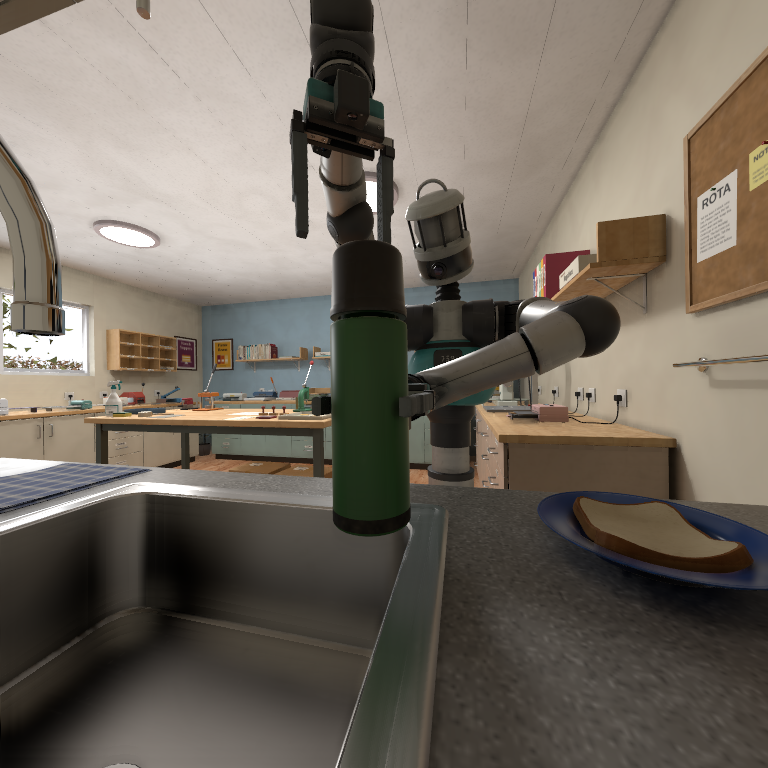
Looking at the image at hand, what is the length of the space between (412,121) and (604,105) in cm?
94.8

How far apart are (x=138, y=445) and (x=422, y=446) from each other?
3.34 meters

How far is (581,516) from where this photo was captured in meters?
0.33

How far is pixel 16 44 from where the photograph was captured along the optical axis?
4.005ft

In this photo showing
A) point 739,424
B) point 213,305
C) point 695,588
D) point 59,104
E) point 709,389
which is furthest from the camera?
point 213,305

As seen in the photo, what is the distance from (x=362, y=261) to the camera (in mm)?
271

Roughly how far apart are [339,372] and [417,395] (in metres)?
0.08

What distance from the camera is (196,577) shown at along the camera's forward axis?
0.46m

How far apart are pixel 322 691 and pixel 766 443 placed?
46.29 inches

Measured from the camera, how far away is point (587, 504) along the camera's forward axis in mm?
348

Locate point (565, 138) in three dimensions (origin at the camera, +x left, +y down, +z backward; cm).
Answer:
(-102.0, -138.0, -173.5)

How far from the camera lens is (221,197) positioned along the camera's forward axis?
2.23 metres

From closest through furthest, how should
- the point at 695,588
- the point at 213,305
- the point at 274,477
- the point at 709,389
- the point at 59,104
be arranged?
1. the point at 695,588
2. the point at 274,477
3. the point at 709,389
4. the point at 59,104
5. the point at 213,305

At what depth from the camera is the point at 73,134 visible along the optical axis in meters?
1.66

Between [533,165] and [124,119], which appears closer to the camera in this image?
[124,119]

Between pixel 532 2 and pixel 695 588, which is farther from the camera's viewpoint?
pixel 532 2

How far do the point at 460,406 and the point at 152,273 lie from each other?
4406mm

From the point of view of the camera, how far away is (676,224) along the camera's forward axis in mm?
1123

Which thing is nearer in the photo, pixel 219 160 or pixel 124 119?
pixel 124 119

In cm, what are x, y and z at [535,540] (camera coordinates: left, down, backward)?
(-15.9, 16.5, -32.5)

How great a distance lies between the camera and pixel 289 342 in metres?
4.86

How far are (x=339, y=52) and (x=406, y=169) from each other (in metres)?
1.97

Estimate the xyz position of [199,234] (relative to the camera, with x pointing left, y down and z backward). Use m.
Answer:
(1.654, -1.341, -2.768)
